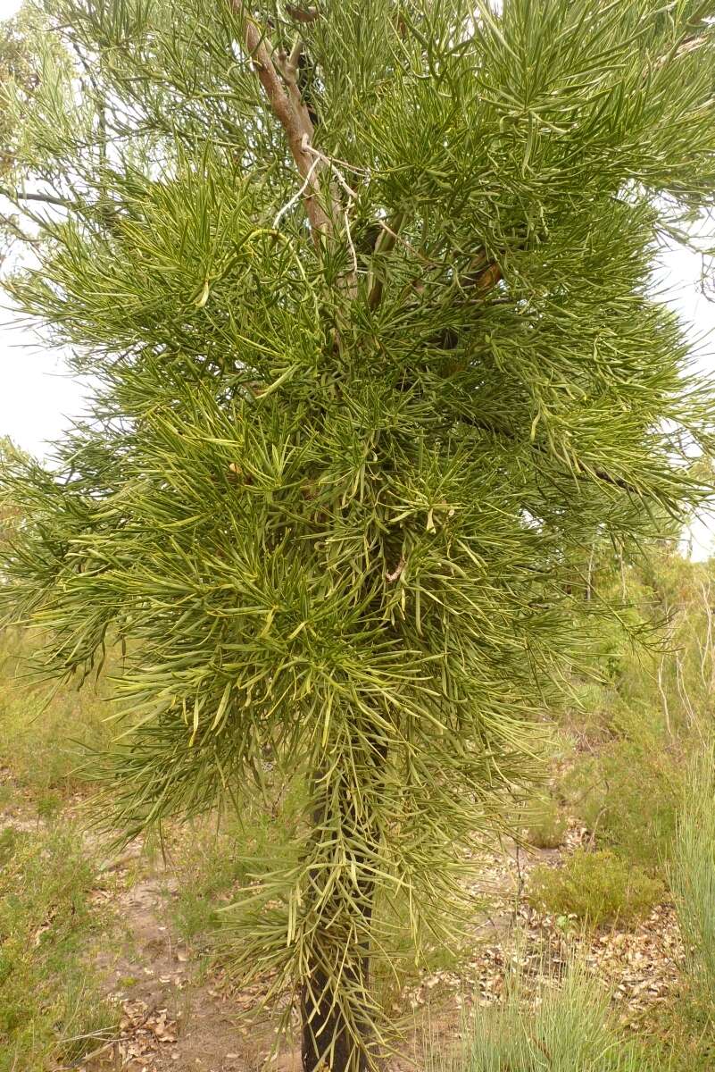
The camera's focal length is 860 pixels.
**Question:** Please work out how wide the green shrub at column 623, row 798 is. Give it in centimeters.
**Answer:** 68 centimeters

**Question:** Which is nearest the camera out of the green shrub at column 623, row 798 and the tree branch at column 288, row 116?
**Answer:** the tree branch

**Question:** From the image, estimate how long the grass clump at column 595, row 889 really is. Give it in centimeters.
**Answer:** 59 centimeters

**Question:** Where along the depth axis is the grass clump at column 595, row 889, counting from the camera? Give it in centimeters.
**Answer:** 373 centimeters

